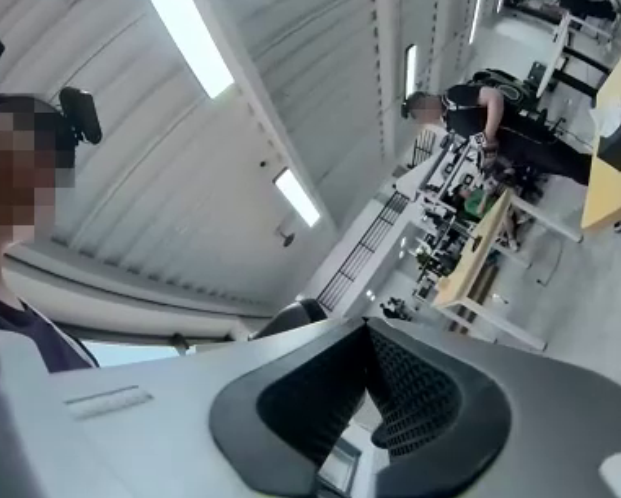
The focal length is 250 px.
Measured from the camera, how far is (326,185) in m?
3.687

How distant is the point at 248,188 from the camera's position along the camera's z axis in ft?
8.452

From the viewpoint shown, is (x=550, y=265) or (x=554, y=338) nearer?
(x=554, y=338)

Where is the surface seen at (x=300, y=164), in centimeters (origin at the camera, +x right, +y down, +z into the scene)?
(-13.0, -92.9, 265.2)

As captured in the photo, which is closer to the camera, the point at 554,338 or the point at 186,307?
the point at 554,338

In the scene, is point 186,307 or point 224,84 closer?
point 224,84

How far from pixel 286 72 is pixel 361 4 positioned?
1252mm

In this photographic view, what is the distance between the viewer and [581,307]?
3.360 feet

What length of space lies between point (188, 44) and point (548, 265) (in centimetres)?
325.1

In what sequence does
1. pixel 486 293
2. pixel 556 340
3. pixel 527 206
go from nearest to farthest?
pixel 556 340 < pixel 527 206 < pixel 486 293

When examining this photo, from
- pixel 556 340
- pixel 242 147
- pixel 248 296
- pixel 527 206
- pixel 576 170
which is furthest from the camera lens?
pixel 248 296

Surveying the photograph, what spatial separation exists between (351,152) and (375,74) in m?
1.268

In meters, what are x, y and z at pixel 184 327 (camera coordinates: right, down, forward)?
(-1.306, 0.832, 2.560)

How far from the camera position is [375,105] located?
329.4 centimetres

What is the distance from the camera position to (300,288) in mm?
5071

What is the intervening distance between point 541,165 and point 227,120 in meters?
2.356

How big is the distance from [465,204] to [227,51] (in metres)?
3.624

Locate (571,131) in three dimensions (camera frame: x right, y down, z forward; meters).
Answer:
(3.873, -1.591, 2.113)

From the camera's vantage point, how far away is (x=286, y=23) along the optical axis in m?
1.577

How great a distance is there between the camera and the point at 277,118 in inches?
79.19

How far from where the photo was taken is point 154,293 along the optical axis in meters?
2.149

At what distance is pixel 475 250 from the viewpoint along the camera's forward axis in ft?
5.437

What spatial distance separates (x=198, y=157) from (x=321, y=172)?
1.847 meters
